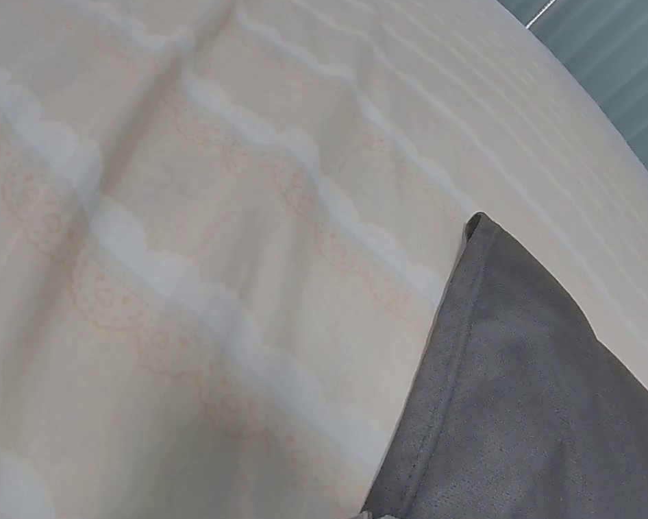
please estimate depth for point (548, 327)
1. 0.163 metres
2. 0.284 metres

1

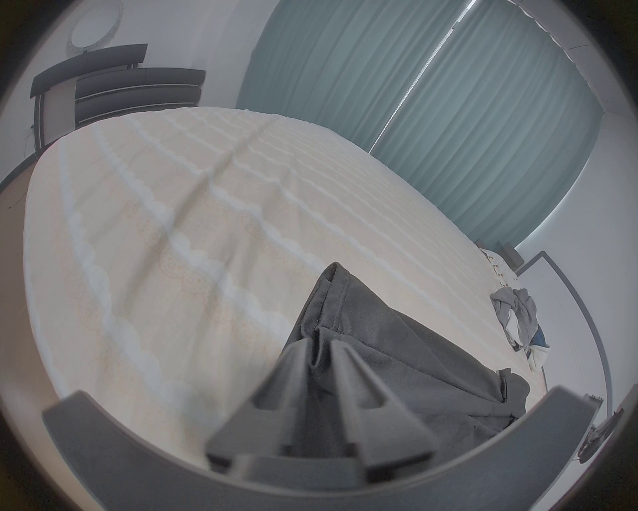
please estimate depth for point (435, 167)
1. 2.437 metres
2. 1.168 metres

2

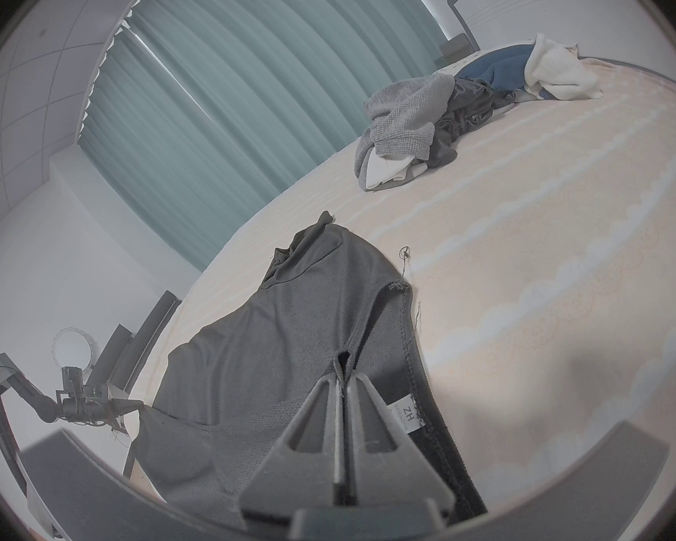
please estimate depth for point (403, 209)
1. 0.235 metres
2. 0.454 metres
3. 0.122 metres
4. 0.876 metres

1

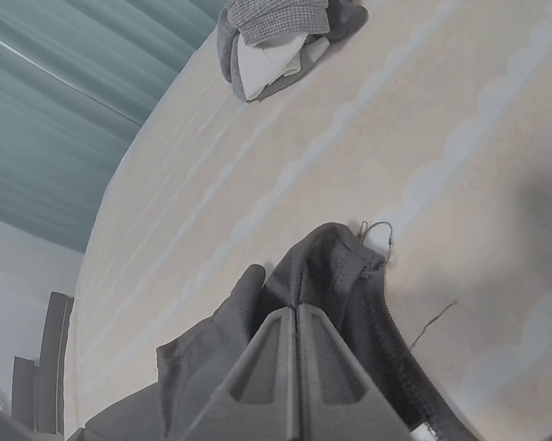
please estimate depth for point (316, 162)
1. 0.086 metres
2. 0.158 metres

2

